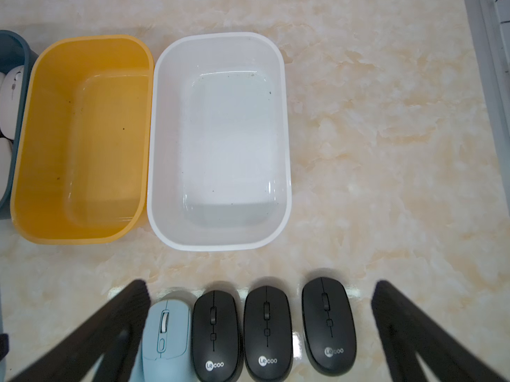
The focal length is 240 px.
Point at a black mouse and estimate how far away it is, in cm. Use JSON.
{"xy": [327, 312], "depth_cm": 27.1}
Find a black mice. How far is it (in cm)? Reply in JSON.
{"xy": [215, 325], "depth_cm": 27.5}
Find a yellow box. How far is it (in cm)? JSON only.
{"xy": [82, 165], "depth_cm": 34.4}
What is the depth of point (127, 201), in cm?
33.1
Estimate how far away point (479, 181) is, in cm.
31.3
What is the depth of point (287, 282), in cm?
30.4
